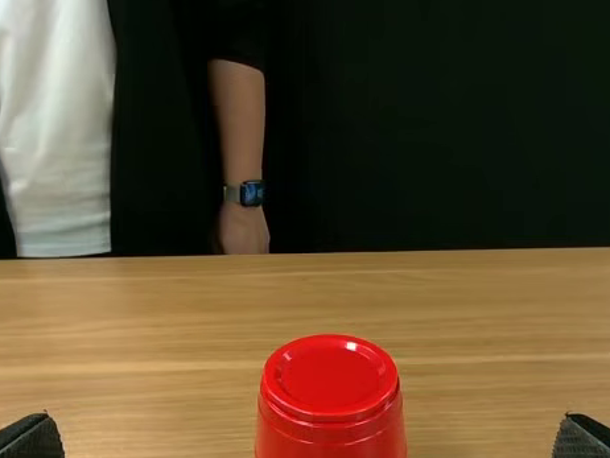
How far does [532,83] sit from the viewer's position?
81.7 cm

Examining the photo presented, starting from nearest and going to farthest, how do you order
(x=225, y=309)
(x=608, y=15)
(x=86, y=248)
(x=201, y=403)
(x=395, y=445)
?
(x=395, y=445) → (x=201, y=403) → (x=225, y=309) → (x=86, y=248) → (x=608, y=15)

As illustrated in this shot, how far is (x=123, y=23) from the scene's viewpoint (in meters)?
0.606

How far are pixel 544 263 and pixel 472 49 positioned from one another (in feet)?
1.219

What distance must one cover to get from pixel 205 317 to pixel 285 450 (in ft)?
1.006

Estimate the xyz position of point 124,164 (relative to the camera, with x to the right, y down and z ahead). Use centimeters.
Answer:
(-22.6, -8.1, 64.7)

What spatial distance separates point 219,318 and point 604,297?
1.271ft

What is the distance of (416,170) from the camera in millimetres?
847

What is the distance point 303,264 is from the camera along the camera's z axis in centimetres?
61.3

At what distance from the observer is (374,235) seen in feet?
2.887

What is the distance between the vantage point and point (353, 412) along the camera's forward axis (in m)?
0.203

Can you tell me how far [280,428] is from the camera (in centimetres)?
21.0

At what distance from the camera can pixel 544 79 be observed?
2.679 feet

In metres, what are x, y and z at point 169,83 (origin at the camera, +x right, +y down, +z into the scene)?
(-0.164, -0.176, 0.631)

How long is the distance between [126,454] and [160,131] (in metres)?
0.414

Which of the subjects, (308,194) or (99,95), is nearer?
(99,95)

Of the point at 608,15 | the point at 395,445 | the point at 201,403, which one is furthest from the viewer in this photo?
the point at 608,15

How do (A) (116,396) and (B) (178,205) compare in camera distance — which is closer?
(A) (116,396)

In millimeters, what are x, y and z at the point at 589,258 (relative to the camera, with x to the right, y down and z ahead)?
(338, 35, 605)

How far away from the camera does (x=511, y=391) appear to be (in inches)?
15.09

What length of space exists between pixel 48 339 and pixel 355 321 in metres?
0.289

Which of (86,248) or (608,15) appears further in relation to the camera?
(608,15)

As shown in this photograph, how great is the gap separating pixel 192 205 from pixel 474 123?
0.468 meters
